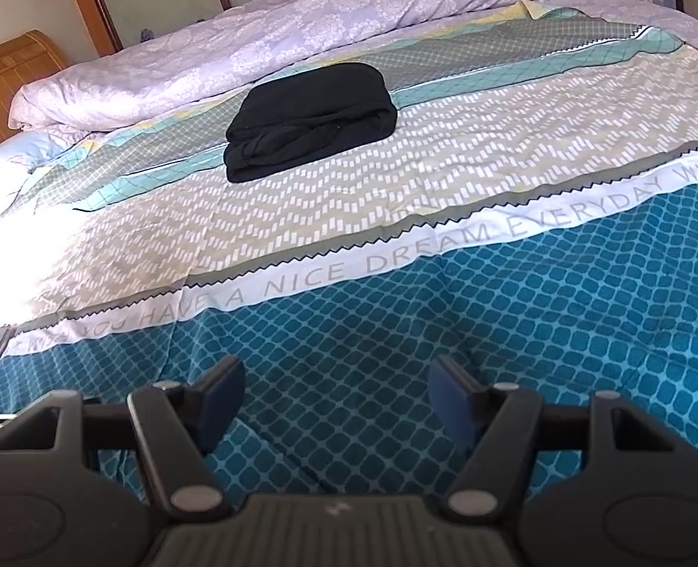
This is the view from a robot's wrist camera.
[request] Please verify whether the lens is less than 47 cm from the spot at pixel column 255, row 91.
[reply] no
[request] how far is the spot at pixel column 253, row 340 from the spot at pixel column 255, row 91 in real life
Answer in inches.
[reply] 19.0 in
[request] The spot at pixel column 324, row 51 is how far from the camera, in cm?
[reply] 105.7 cm
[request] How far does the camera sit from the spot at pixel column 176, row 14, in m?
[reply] 2.005 m
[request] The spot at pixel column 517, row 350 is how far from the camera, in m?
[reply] 0.244 m
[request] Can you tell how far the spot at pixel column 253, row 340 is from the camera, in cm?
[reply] 31.2 cm
